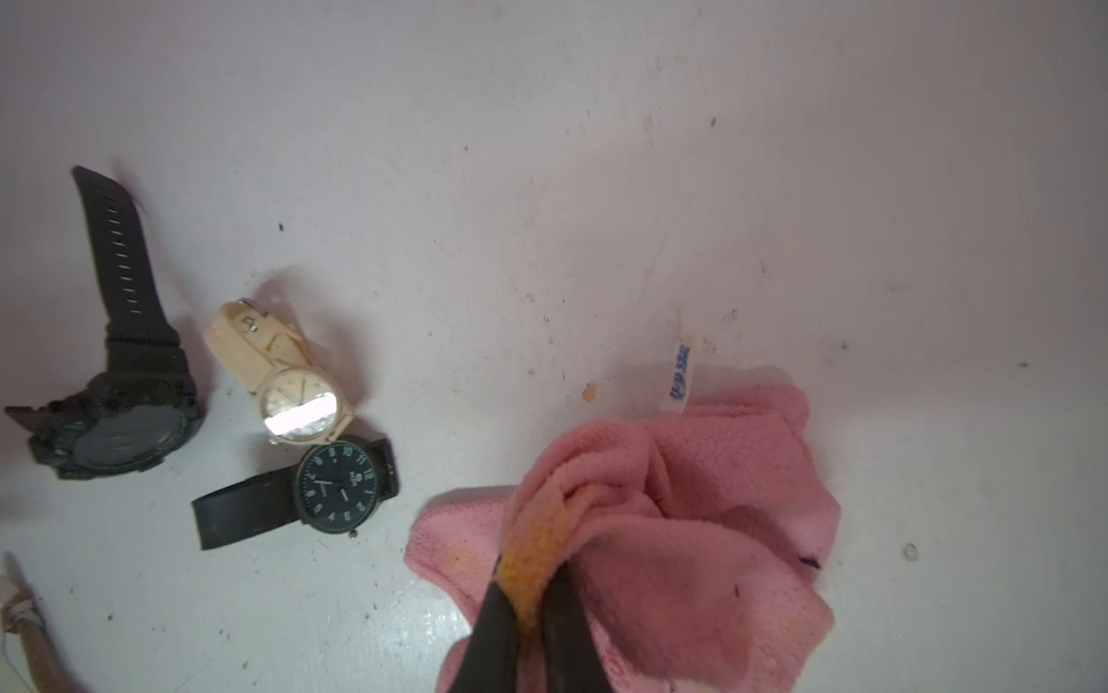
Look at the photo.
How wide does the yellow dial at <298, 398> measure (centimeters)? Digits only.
3.2
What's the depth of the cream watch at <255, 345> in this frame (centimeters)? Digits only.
16.5
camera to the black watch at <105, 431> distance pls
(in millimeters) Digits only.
167
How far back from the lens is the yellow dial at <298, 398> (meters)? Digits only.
0.166
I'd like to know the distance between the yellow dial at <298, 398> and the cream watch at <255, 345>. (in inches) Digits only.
1.1
